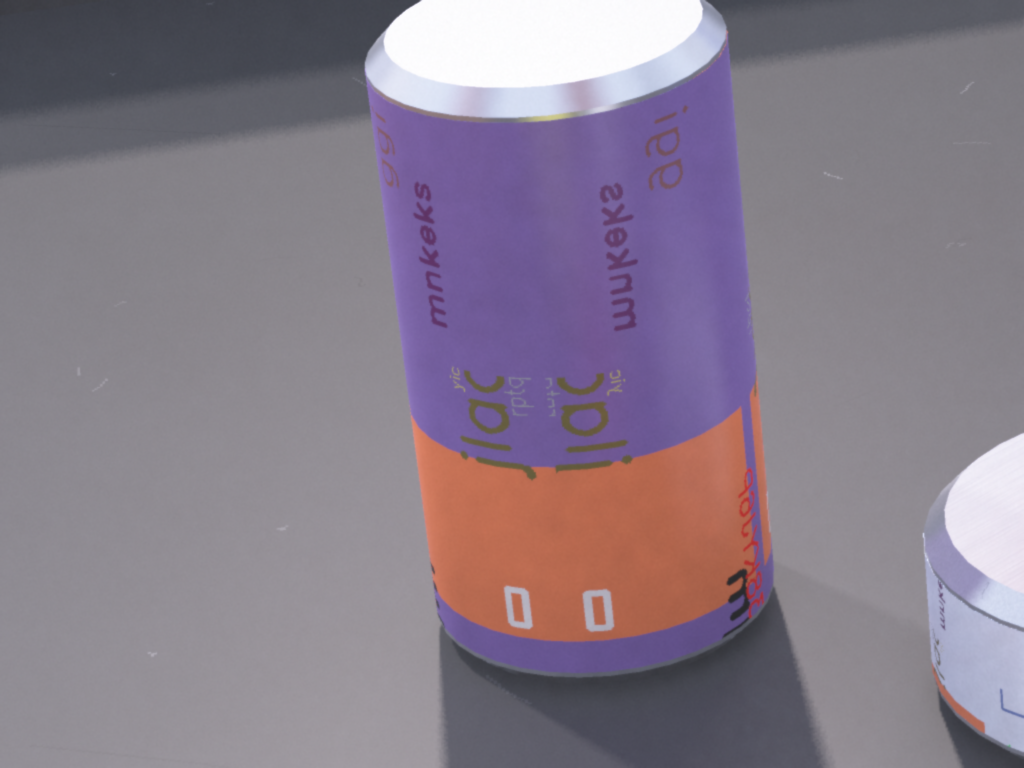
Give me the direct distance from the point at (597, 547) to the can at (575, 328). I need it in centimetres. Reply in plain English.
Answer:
Straight line: 4.5 cm.
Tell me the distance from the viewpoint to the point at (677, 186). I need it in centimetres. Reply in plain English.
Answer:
67.7 cm, roughly.
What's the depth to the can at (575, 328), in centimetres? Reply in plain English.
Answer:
Approximately 68.1 cm.
